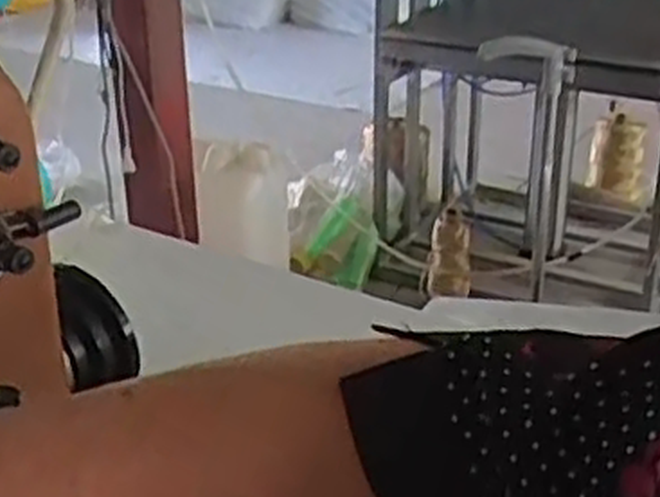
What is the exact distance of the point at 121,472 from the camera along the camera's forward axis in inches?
13.59

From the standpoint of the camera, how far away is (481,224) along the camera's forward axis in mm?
2498

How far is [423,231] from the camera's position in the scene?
2.40 meters

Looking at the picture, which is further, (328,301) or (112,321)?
(328,301)

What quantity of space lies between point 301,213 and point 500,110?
63.7 centimetres

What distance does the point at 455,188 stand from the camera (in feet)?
8.64

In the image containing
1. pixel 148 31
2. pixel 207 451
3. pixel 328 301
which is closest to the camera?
pixel 207 451

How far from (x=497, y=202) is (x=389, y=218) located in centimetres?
35.7

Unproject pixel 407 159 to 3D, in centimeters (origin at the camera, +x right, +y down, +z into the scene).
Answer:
(19.4, -22.4, 252.8)

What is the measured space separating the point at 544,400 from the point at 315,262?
187.5cm

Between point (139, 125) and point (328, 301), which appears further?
point (139, 125)

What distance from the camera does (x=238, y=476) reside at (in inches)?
13.79

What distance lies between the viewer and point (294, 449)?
1.143 feet

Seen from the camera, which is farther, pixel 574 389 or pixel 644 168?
pixel 644 168

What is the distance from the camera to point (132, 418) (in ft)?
1.15

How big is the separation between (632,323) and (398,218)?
1.19m

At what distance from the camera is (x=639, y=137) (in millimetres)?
2462

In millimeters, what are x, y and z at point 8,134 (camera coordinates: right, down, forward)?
(-148, -52, 457)

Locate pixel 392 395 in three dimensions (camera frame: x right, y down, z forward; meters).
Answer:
(0.021, 0.050, 0.344)

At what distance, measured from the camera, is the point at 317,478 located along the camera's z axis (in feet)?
1.15

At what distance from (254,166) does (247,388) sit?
5.541 ft

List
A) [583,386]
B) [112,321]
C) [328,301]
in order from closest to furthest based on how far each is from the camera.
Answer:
[583,386] → [112,321] → [328,301]

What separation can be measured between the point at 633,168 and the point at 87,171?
1.43 metres
